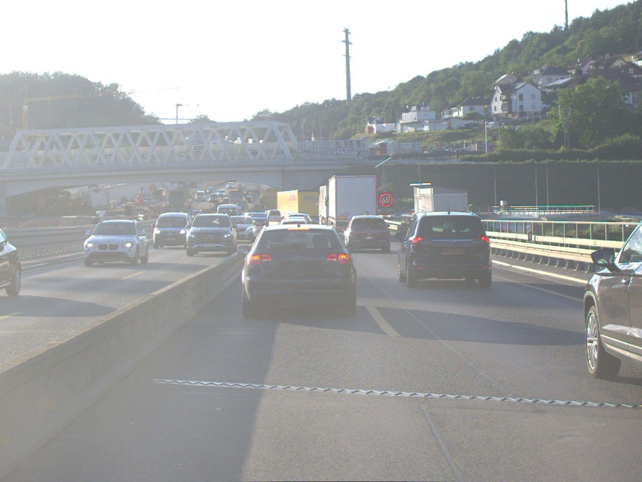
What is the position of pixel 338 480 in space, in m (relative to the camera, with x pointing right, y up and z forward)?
(0.10, -1.38, 8.00)

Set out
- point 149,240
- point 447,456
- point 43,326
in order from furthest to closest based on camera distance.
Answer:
1. point 149,240
2. point 43,326
3. point 447,456

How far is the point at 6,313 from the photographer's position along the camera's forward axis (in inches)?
874

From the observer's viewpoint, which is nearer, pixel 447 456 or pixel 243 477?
pixel 243 477

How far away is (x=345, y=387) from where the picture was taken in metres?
12.3

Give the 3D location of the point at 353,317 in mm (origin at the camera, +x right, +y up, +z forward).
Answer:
(477, -1126, 20330)

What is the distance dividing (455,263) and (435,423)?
18.2m

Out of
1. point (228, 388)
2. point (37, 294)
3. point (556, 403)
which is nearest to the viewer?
point (556, 403)

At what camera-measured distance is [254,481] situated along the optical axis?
315 inches

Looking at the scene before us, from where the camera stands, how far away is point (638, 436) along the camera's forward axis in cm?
948

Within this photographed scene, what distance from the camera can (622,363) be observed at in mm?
11918

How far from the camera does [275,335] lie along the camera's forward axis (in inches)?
698

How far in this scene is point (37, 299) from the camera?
26.1 metres

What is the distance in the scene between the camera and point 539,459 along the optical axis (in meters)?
8.58

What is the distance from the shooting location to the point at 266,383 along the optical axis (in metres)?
12.7

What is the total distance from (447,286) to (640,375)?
1726 centimetres

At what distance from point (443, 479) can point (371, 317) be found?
12.3 meters

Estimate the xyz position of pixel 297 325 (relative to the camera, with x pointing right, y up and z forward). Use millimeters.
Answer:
(-337, -1184, 19402)

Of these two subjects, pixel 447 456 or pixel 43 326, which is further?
pixel 43 326

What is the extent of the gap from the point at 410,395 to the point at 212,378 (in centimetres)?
231

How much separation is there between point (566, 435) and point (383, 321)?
10.6 meters

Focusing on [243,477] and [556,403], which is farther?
[556,403]

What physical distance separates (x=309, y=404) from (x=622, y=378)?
2.73 meters
